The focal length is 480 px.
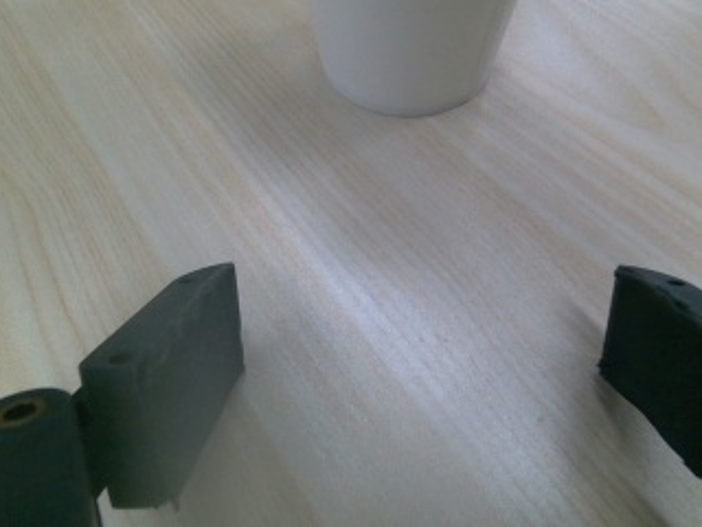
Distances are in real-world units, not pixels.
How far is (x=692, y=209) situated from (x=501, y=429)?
90mm

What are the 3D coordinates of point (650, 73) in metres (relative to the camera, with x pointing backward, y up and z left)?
(-0.164, 0.068, -0.108)

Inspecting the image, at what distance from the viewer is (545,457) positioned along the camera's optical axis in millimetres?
97

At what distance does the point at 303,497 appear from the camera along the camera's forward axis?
0.093 meters

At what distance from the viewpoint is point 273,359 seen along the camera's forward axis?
0.108 meters

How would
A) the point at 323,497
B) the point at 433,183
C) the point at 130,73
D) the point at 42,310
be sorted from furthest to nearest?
the point at 130,73, the point at 433,183, the point at 42,310, the point at 323,497

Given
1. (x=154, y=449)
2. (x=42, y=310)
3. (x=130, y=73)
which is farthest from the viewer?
(x=130, y=73)

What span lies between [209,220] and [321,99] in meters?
0.055

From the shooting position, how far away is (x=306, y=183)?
0.134m

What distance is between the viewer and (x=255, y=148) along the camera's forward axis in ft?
0.462

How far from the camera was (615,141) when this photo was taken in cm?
14.6

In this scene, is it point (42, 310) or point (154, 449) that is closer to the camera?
point (154, 449)

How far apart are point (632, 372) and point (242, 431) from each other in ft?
0.251

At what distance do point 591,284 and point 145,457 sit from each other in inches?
4.19

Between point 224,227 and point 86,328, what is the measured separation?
0.128ft

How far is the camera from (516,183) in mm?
136

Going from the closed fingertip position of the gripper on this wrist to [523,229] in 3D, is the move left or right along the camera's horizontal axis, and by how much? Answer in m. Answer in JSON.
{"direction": "right", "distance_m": 0.031}

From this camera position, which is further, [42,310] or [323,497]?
[42,310]

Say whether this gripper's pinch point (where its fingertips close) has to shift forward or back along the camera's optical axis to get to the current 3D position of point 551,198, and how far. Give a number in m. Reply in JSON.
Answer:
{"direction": "forward", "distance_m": 0.022}

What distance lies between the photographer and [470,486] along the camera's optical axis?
0.094 meters

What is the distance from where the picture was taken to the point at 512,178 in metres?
0.137

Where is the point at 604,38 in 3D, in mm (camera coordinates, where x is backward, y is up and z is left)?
(-174, 85, -96)

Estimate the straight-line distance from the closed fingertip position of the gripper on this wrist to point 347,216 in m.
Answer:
0.030

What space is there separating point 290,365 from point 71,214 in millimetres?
72

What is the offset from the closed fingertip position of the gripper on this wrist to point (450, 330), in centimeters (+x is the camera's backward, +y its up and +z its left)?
(0.0, -0.9, -0.8)

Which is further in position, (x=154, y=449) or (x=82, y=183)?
(x=82, y=183)

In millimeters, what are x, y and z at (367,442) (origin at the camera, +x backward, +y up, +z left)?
(-99, -37, -4)
